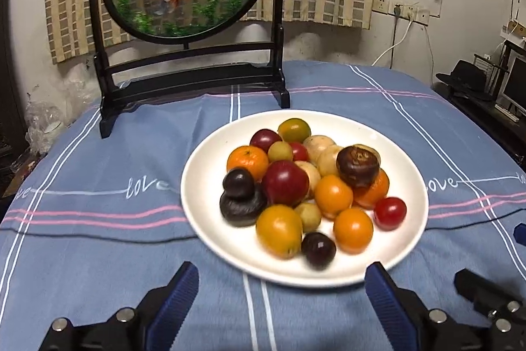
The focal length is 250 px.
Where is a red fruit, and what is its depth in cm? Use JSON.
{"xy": [286, 183], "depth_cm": 20.9}
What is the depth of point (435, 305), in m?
0.179
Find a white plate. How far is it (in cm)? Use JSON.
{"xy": [238, 246], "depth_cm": 21.4}
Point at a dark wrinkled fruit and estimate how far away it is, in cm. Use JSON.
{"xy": [318, 248], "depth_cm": 18.7}
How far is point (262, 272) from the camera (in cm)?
17.0
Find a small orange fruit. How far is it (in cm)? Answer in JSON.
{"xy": [352, 225], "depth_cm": 20.2}
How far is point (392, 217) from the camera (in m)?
0.216
